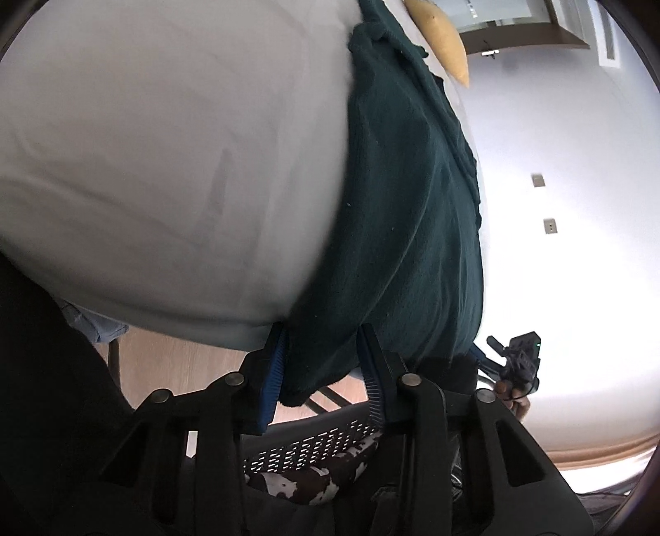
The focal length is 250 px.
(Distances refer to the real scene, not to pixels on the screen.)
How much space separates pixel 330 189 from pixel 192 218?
61 mm

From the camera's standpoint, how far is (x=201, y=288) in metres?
0.081

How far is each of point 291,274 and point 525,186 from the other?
2.161 metres

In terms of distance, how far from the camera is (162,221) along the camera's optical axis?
0.202 ft

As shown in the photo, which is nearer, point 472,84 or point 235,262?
point 235,262

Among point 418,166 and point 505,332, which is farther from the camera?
point 505,332

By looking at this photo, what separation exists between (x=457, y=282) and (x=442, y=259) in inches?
1.66

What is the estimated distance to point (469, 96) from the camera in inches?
68.26

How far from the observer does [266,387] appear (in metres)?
0.073

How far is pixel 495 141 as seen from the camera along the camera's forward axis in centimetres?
160.1

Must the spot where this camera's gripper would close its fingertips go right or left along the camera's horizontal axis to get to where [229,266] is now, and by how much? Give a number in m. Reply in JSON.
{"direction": "left", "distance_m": 0.032}

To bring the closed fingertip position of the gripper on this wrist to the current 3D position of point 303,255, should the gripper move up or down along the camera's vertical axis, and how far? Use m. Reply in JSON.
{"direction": "up", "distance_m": 0.040}

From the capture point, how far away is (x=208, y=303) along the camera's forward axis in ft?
0.279

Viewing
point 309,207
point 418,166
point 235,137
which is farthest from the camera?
point 418,166

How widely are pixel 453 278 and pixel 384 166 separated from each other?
0.161 metres

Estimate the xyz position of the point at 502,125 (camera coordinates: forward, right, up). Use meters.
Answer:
(1.543, 1.565, 1.239)

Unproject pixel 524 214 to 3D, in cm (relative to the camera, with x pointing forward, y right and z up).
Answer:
(143.8, 151.2, 40.8)

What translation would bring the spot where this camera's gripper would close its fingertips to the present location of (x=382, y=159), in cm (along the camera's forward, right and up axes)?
(0.3, 3.4, 9.7)

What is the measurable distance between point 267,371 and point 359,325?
56 mm

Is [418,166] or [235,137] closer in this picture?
[235,137]

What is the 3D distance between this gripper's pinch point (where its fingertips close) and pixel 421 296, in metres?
0.094

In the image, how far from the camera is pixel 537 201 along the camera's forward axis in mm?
1360

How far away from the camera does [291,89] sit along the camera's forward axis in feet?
0.282

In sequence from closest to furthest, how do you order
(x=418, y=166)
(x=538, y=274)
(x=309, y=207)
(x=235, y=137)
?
(x=235, y=137), (x=309, y=207), (x=418, y=166), (x=538, y=274)

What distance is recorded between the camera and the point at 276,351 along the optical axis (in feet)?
0.296

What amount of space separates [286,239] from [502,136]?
2.394 metres

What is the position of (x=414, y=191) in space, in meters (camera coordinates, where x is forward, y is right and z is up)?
(0.150, 0.059, 0.049)
